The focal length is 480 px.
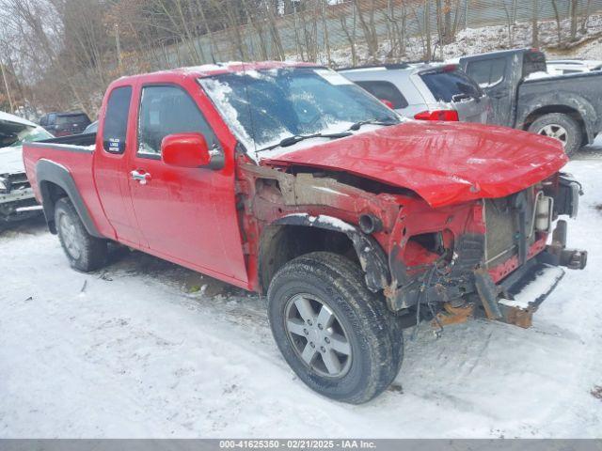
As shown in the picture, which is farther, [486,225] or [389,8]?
[389,8]

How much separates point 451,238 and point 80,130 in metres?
18.0

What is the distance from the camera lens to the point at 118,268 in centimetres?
561

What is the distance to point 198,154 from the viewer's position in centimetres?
306

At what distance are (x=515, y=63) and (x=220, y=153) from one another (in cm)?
681

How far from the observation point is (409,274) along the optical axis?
2.59 m

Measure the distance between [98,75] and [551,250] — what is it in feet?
89.6

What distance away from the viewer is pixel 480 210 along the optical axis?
261 centimetres

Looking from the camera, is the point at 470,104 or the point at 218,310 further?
the point at 470,104

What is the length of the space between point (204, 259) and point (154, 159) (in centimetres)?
88

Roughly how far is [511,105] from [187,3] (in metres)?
15.3

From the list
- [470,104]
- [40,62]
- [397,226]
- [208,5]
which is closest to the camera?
[397,226]

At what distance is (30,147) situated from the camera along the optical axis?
5.74 meters

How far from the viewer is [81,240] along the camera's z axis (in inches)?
212

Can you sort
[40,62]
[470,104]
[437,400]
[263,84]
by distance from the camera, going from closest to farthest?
1. [437,400]
2. [263,84]
3. [470,104]
4. [40,62]

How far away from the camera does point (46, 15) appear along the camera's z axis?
24.6m

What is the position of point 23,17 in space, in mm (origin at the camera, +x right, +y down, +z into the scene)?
(-14129, -10590, 24609)

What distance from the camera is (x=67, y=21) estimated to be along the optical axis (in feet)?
79.8

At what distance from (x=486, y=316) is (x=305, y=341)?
1.10 metres

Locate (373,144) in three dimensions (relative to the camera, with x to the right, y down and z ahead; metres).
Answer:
(0.46, -0.52, 3.08)

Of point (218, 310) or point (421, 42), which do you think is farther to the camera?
point (421, 42)

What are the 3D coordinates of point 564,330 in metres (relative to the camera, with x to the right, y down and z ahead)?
(1.86, 0.74, 3.40)

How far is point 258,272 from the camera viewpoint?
10.6 feet
